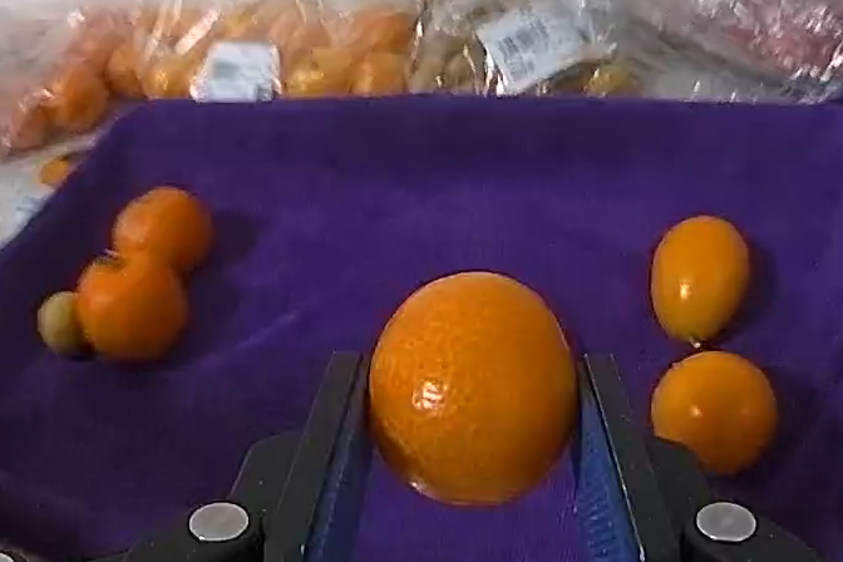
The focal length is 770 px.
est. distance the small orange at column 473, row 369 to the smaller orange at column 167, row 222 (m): 0.22
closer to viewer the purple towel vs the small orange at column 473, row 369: small orange
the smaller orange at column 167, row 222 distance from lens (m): 0.29
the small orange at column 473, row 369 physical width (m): 0.03
